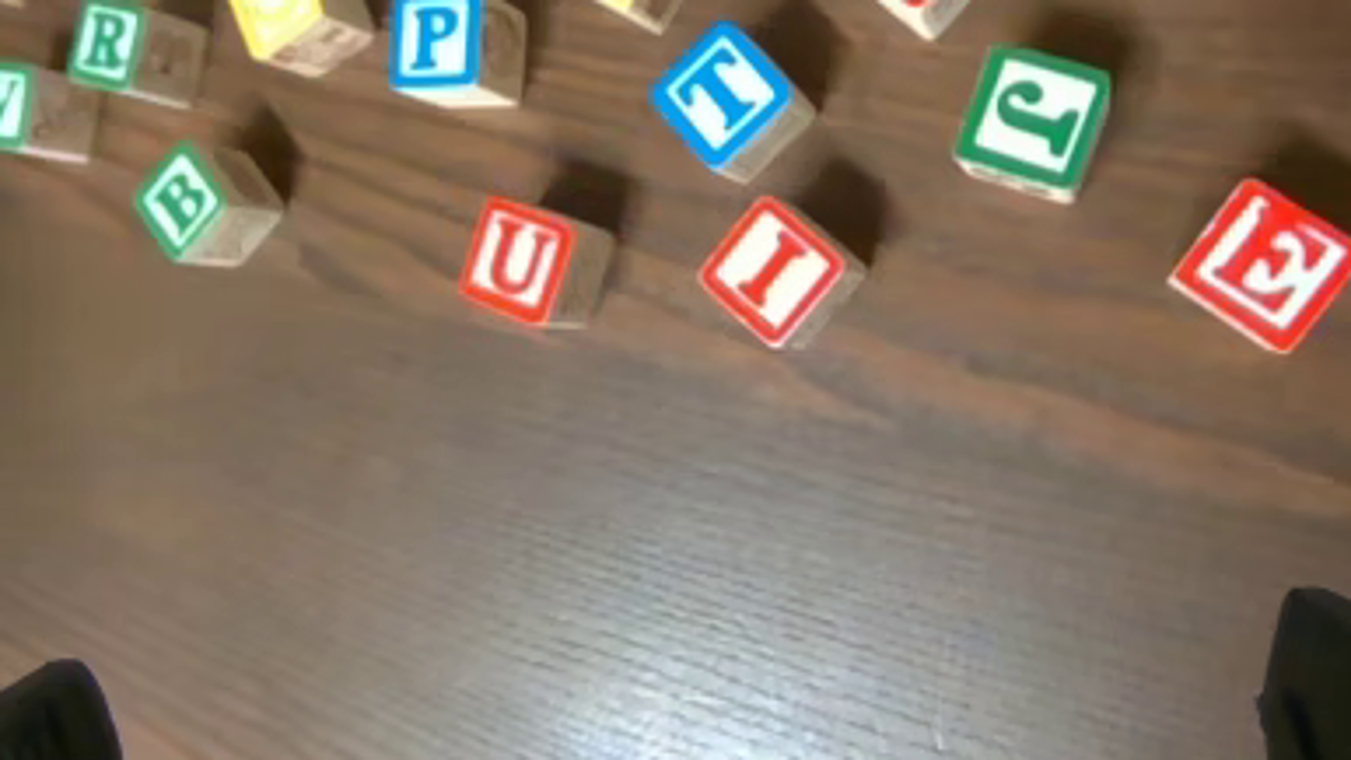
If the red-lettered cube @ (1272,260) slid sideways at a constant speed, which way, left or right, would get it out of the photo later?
left
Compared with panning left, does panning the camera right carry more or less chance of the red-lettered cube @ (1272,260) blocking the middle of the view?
more
